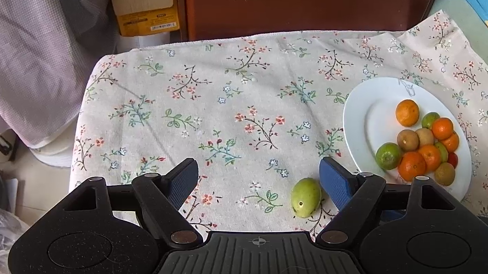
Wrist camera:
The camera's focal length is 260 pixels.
Pick the farther one: the green fruit at pixel (x=306, y=195) or the white plate. Answer: the white plate
Width of the green fruit at pixel (x=306, y=195) please. Answer: 0.027m
Q: distance between the white plate at pixel (x=371, y=124) and the floral cloth at pixel (x=254, y=107)? Answer: 0.144m
Work out how far the floral cloth at pixel (x=254, y=107) is from the camera's viewpoint. Answer: 0.297m
